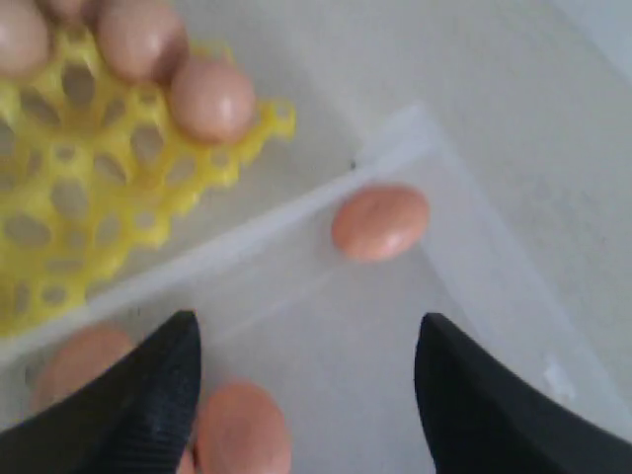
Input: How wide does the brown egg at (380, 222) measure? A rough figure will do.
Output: 2 inches
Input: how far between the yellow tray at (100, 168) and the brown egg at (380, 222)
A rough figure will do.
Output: 6 inches
